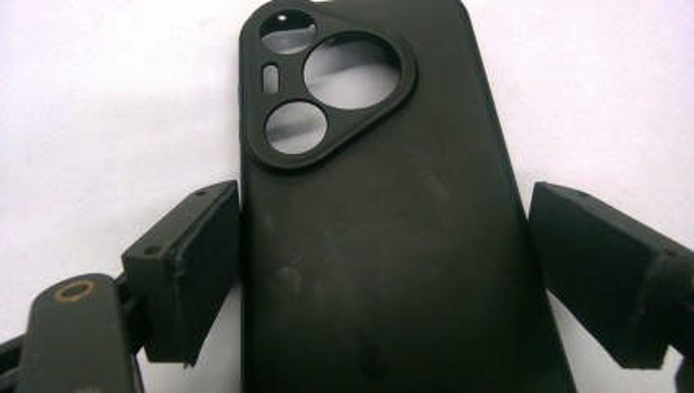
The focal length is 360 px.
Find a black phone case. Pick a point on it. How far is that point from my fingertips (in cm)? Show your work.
Where the fingertips would meet: at (378, 203), depth: about 11.2 cm
Black phone case: at (396, 305), depth: about 7.9 cm
Ahead = object depth - fingertip depth = 7.9 - 11.2 = -3.3 cm
Right of the fingertips: about 0.1 cm
Down from the fingertips: about 2.2 cm
Total distance = sqrt(ahead^2 + right^2 + down^2) = sqrt((-3.3)^2 + 0.1^2 + 2.2^2) = 4.0 cm
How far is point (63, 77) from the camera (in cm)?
12.3
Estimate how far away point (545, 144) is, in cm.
11.1
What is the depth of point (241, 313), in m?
0.083
